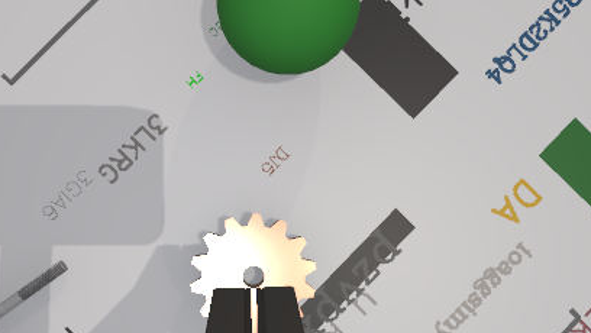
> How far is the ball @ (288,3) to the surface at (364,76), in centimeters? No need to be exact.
5 cm
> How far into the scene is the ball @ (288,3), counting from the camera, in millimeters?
169 mm
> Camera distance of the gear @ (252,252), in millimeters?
192 mm
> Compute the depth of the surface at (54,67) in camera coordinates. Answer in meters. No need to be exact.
0.20 m
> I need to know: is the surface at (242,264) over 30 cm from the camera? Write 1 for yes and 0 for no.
0
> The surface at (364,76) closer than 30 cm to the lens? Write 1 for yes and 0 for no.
1
